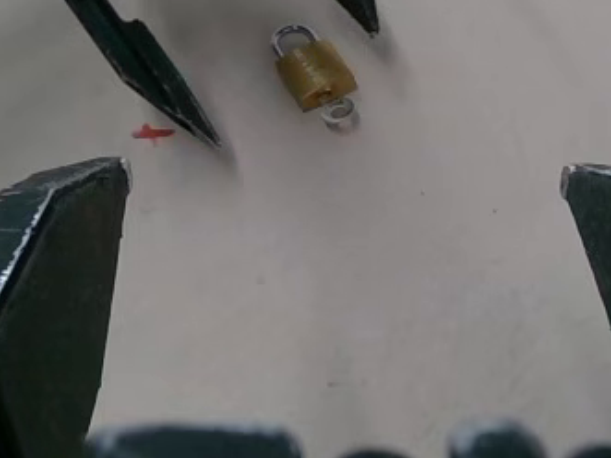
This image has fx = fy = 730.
From the image, the width of the padlock is estimated at 0.023 metres.
